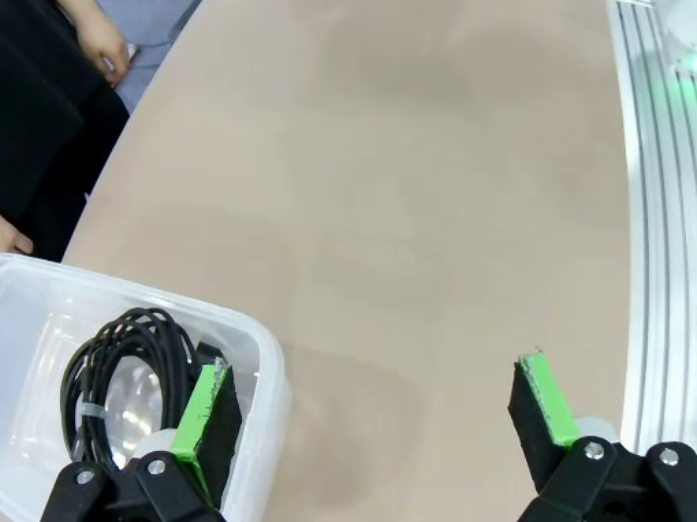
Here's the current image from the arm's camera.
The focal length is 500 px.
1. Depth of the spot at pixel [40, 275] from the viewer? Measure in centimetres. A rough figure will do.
roughly 38 centimetres
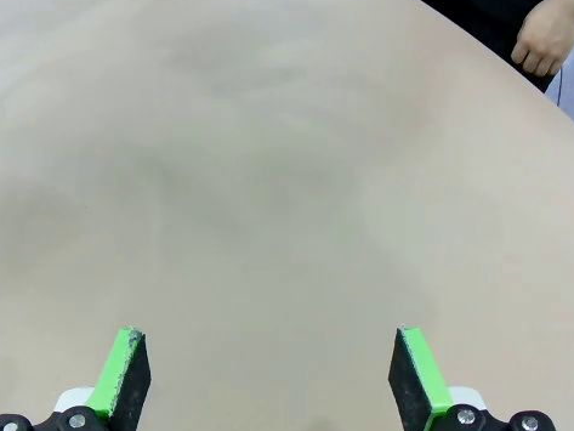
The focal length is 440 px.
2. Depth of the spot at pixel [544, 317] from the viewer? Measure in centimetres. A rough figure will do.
roughly 29 centimetres
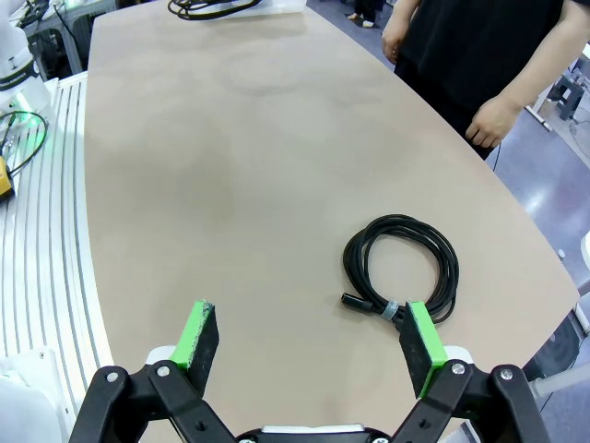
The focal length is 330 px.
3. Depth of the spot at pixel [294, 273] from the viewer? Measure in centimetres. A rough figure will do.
roughly 35 centimetres
